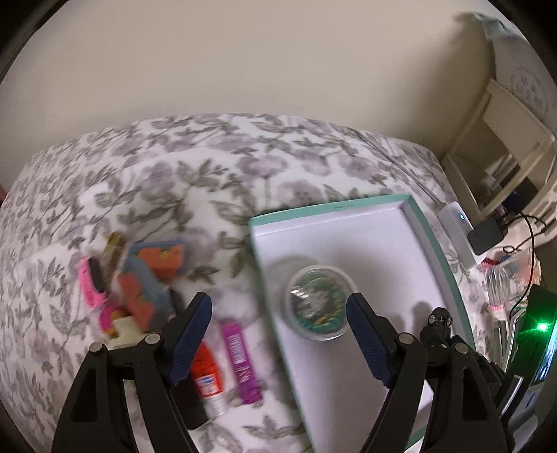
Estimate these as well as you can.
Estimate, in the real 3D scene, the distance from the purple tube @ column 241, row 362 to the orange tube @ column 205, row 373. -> Looks like 34 millimeters.
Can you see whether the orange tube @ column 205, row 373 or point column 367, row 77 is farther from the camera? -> Farther: point column 367, row 77
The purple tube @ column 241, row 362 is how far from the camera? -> About 165 millimeters from the camera.
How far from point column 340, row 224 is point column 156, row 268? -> Looks like 213 millimeters.
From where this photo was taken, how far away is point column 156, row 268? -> It's about 188 millimeters away.
